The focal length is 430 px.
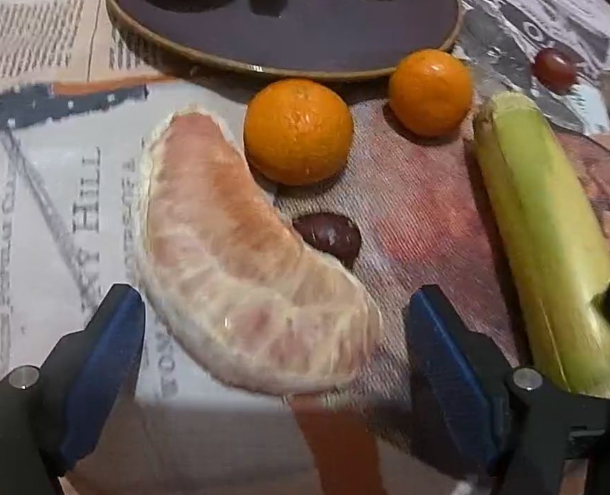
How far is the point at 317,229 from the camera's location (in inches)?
5.00

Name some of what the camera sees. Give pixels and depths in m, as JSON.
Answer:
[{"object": "dark round plate", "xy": [312, 30], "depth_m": 0.187}, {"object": "peeled pomelo wedge", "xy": [242, 267], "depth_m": 0.110}]

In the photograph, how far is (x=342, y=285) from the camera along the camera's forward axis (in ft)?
0.387

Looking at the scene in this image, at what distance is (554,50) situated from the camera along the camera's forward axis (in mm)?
185

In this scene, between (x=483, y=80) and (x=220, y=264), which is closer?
(x=220, y=264)

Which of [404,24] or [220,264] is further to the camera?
[404,24]

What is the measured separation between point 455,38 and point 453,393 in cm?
16.7

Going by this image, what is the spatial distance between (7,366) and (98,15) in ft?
0.540

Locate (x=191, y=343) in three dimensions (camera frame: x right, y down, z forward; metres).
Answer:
(-0.028, 0.025, 0.105)

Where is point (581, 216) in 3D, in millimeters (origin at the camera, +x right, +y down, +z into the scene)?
(90, -7, 119)

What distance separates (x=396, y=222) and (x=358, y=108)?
5.2 centimetres

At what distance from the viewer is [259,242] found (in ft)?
0.379

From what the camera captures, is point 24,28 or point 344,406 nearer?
point 344,406

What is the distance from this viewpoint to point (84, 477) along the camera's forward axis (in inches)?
3.76

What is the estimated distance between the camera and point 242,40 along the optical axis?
0.565 ft

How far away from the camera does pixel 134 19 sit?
5.99 inches

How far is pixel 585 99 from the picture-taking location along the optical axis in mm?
190

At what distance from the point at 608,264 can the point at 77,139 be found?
188mm
